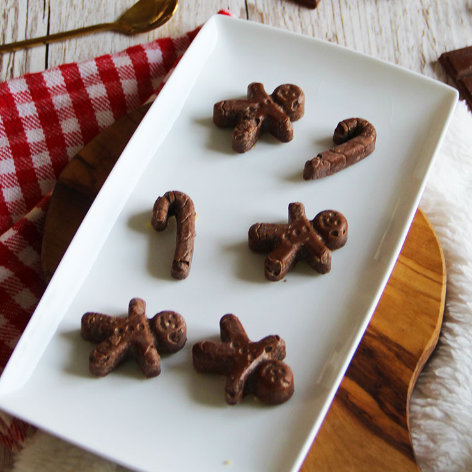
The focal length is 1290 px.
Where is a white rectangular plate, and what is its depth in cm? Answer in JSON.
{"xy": [226, 263], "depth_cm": 53.7}
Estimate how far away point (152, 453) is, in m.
0.491
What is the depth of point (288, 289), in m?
0.533
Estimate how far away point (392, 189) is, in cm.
55.8
